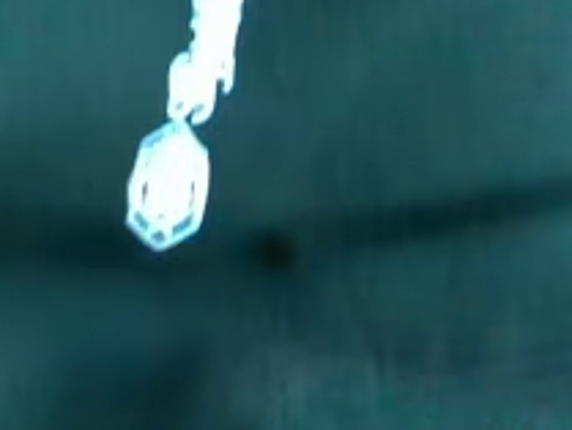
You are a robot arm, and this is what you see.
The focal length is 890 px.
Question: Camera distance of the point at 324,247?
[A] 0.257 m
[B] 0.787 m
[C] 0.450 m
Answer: A

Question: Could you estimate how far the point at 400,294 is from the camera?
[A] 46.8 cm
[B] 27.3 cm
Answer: B

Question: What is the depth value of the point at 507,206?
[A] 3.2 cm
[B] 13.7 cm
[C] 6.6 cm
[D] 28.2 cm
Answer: D

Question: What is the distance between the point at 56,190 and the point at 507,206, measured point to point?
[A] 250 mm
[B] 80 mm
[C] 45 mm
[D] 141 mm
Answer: D

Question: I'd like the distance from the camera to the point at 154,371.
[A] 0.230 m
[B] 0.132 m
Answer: A

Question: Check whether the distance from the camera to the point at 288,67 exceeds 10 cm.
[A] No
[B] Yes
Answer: B

